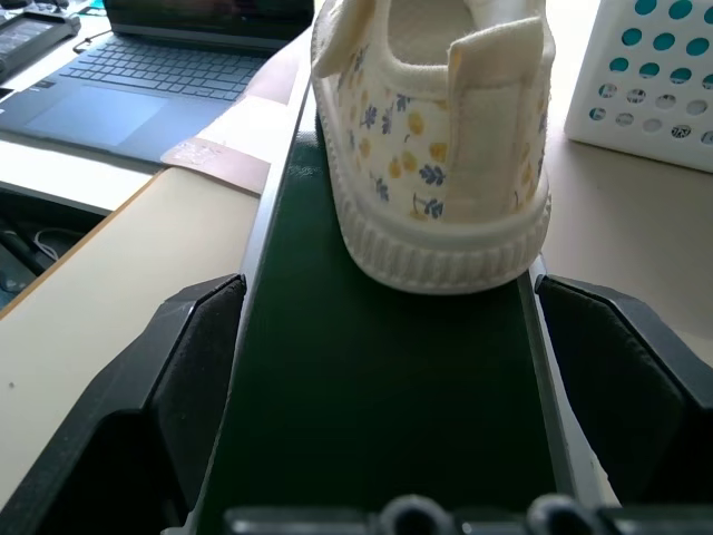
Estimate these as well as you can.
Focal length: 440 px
1. what is distance of the surface at 393,132 to the camera
(Unit: cm)
10.6 centimetres
2. Out of the surface at 545,214 and the surface at 486,144, which one is the farther away?
the surface at 545,214
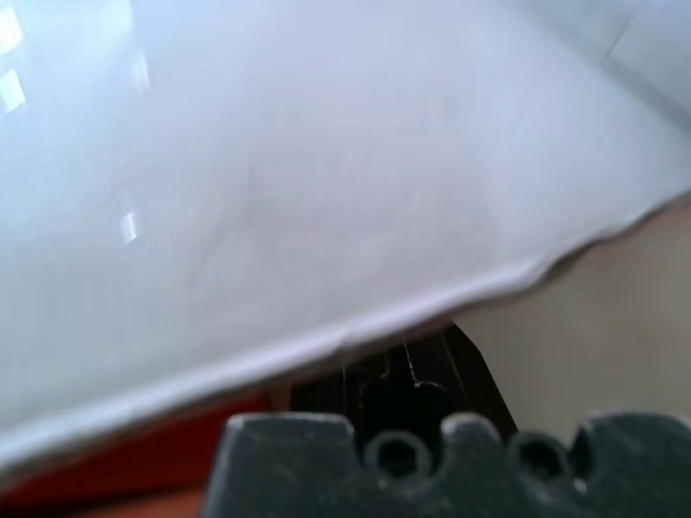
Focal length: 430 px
3. what is distance of the surface at 459,480 to the camera
(Unit: cm)
5.2 centimetres
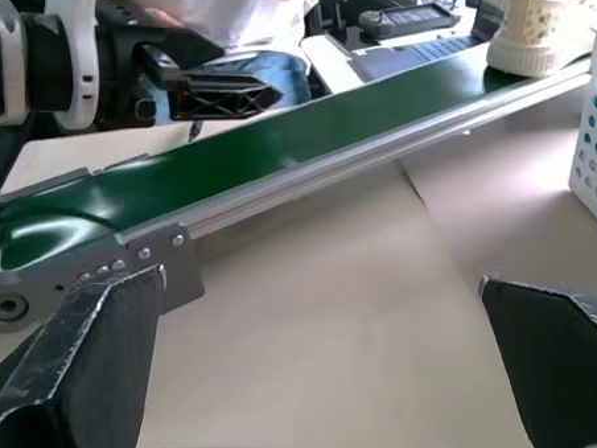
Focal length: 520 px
4. what is distance of the surface at 552,60 to the camera
(Unit: cm)
45.0 centimetres
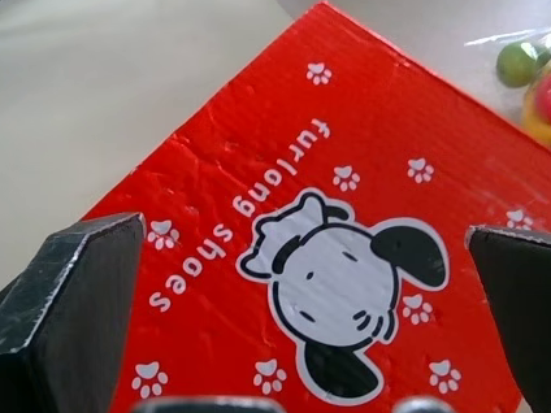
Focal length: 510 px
5. what is distance of the surface at 72,229 to the camera
(Unit: cm)
8.0 centimetres
